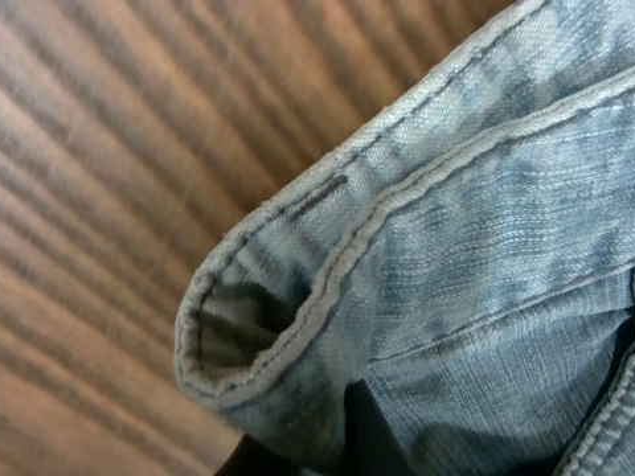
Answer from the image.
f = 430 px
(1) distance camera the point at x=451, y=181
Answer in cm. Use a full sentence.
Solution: The estimated depth of the point at x=451, y=181 from the camera is 8.0 centimetres.
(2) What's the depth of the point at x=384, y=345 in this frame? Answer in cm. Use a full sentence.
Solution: From the viewpoint of this photo, the point at x=384, y=345 is 9.1 centimetres away.
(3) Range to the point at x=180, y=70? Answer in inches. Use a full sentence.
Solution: The distance from the camera to the point at x=180, y=70 is 2.6 inches.
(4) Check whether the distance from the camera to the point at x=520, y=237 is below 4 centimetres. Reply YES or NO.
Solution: NO
